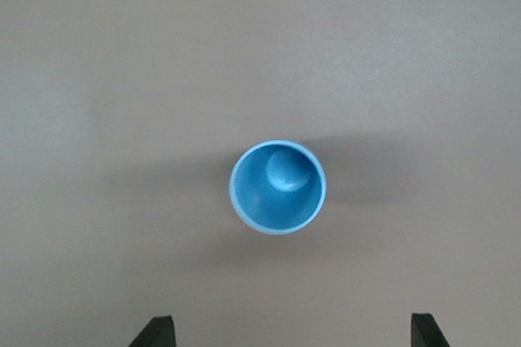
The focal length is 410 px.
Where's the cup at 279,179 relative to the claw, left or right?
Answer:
Left
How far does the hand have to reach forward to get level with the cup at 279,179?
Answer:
28.6 centimeters
